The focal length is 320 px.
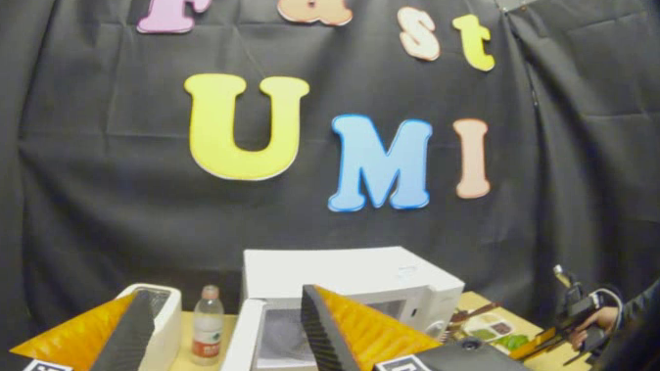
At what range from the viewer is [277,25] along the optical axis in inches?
33.43

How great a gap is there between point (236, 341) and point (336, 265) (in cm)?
33.9

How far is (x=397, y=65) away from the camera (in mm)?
989

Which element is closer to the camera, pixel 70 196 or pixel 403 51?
pixel 70 196

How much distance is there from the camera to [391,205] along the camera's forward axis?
0.970m

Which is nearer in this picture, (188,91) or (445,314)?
(445,314)

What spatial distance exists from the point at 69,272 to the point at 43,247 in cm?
11.6

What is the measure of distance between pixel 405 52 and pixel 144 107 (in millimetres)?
885

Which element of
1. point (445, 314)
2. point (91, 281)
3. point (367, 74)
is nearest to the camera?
point (445, 314)

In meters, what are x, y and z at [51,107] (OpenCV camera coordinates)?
(-0.735, -0.234, 0.569)

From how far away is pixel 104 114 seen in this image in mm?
640

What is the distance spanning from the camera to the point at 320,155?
34.80 inches

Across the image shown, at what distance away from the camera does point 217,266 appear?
0.778m

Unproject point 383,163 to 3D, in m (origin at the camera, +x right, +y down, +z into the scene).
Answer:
(0.166, -0.071, 0.955)

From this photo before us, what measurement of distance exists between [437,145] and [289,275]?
2.346 feet

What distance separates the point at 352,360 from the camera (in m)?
0.096

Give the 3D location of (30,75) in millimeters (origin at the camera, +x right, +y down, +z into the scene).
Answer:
(-817, -349, 524)

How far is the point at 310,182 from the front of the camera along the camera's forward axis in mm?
874

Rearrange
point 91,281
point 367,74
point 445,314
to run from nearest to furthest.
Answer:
point 445,314 → point 91,281 → point 367,74

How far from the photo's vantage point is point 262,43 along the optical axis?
831 millimetres

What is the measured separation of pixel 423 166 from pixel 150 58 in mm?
920

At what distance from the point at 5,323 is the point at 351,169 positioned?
1.147 m

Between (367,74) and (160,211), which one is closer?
(160,211)
